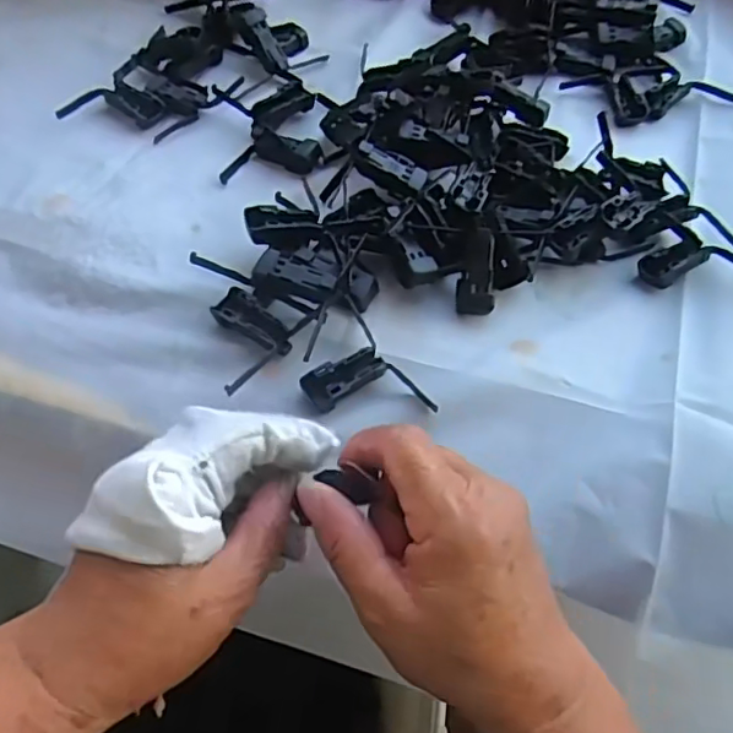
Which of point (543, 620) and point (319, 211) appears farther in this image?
point (319, 211)

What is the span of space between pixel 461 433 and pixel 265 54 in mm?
313

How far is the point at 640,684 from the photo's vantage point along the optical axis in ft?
1.015

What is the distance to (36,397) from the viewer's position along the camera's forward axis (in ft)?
1.198

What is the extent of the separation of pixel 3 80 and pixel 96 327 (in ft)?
0.776

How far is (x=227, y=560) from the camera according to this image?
0.853 ft

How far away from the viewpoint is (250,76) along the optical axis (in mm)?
500

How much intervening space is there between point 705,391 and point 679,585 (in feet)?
0.355

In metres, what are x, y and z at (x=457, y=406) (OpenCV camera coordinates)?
(0.048, 0.021, 0.366)

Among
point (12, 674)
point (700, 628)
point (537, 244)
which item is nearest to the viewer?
point (12, 674)

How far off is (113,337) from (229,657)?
0.380m

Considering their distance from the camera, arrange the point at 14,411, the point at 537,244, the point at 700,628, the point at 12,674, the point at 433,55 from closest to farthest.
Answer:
the point at 12,674
the point at 700,628
the point at 14,411
the point at 537,244
the point at 433,55

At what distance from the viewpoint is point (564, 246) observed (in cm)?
41.4

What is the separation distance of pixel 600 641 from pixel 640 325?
0.595ft

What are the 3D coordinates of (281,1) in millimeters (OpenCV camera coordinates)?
(-67, -288, 547)

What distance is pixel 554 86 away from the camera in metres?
0.517

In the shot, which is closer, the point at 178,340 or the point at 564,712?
the point at 564,712

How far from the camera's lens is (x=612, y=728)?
25.0 cm

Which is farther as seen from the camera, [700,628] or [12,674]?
[700,628]

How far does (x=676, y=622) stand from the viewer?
0.317 meters

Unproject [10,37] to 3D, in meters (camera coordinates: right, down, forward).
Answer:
(-0.266, -0.246, 0.518)

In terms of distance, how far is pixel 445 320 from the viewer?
40.4 cm

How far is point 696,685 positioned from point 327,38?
48.8 centimetres
